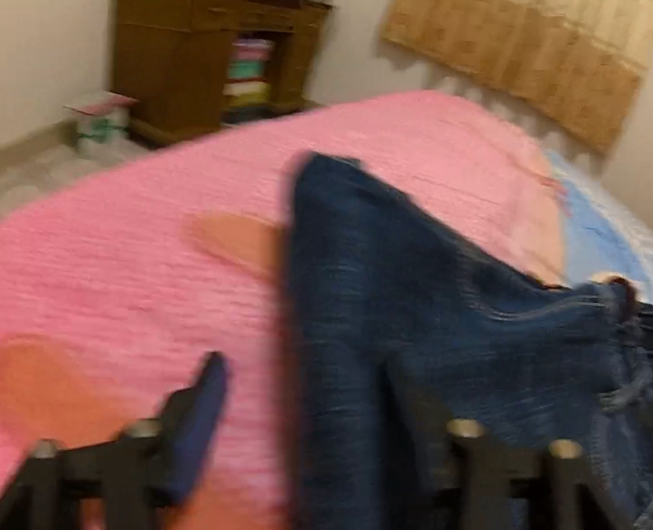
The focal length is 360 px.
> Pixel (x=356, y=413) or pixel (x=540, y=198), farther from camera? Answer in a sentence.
Of pixel (x=356, y=413) and pixel (x=540, y=198), the one sitting further away is pixel (x=540, y=198).
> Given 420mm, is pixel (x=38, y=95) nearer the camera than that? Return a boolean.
False
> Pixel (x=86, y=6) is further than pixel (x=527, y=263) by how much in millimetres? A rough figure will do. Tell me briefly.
The extra depth of pixel (x=86, y=6) over pixel (x=527, y=263) is 730mm.
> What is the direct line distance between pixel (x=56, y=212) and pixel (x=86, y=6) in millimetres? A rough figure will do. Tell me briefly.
The distance separating pixel (x=56, y=212) and pixel (x=86, y=6) is roughly 1637mm.
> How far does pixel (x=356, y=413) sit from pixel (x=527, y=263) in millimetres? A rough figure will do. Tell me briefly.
The straight-line distance between pixel (x=527, y=263) and pixel (x=356, y=413) is 212mm.
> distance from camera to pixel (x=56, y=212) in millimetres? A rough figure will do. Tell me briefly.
From the viewpoint of this photo, pixel (x=56, y=212) is 170mm away.
